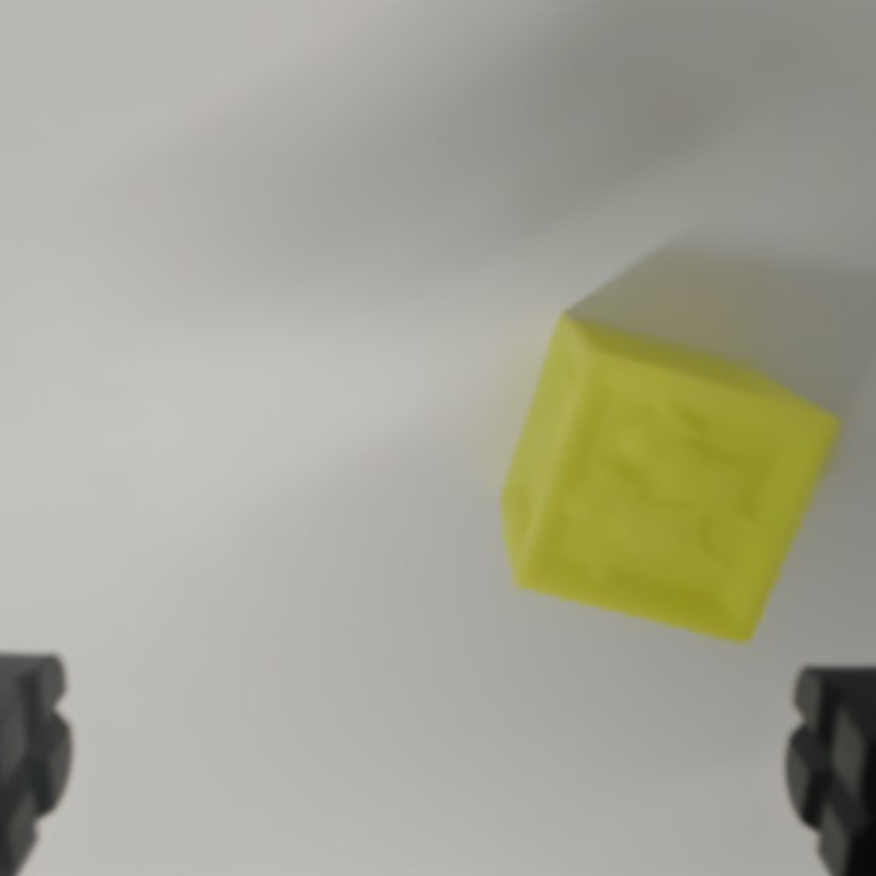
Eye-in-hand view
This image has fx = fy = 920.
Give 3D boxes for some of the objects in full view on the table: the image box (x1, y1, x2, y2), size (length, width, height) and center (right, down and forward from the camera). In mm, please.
- yellow cube: [502, 316, 838, 641], [57, 56, 54], [49, 5, 222] mm

